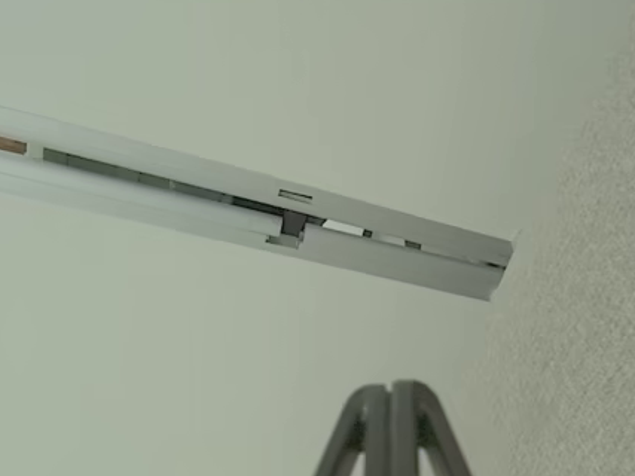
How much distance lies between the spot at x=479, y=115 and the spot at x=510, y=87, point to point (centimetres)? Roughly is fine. 4 cm
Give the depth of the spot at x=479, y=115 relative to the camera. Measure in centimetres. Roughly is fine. 75 cm
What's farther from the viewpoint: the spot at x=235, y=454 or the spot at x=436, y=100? the spot at x=235, y=454
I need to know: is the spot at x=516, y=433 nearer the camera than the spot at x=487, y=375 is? yes
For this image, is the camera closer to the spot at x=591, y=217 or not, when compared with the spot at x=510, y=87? yes
